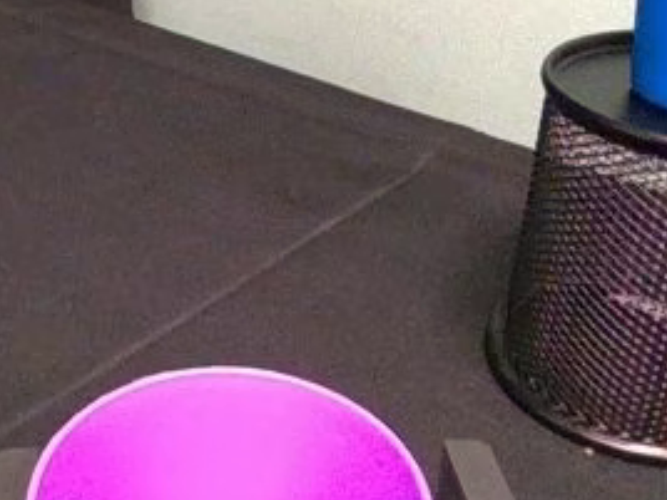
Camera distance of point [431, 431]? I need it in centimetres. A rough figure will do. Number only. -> 30
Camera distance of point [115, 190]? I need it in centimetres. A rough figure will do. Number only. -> 41
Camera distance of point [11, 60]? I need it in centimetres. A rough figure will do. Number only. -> 52
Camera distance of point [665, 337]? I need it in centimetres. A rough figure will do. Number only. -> 28
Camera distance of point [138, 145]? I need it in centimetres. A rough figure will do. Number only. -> 44
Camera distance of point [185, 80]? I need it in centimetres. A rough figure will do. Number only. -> 51
